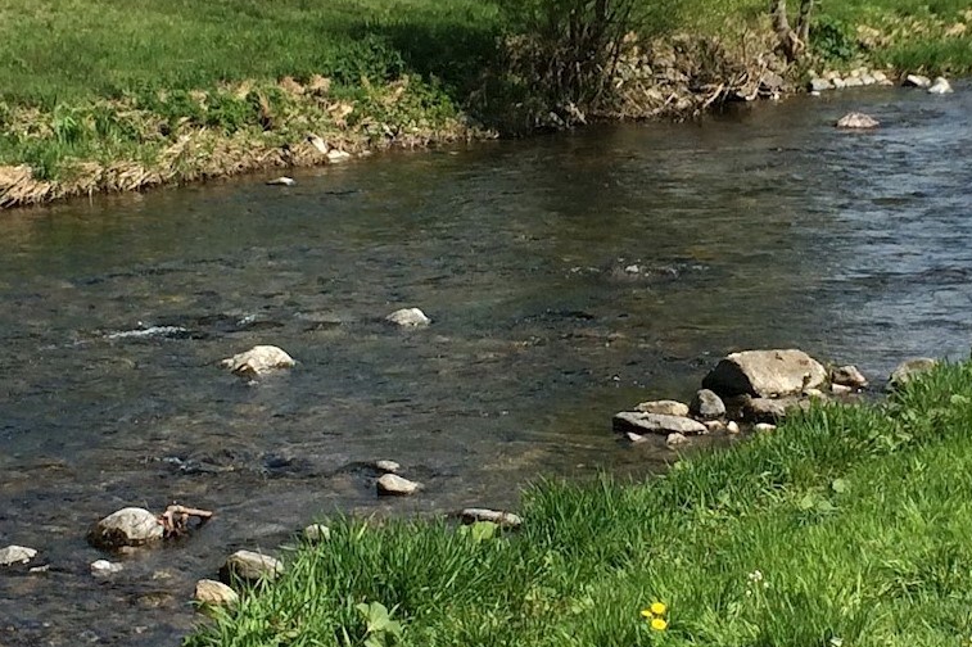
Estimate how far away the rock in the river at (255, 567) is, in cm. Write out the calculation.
Endpoints: (220, 567), (283, 569)
Actual size ≈ 35.3 cm
Apparent size = sqrt((283 - 220)^2 + (569 - 567)^2) = 63 px
Focal length ≈ 1550 px
Distance from the camera = focal length * actual size / apparent size = 1550 * 35.3 / 63 = 868.5 cm
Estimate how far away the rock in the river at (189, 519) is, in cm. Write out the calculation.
Endpoints: (162, 526), (213, 511)
Actual size ≈ 33.2 cm
Apparent size = sqrt((213 - 162)^2 + (526 - 511)^2) = 53 px
Distance from the camera = focal length * actual size / apparent size = 1550 * 33.2 / 53 = 970.9 cm
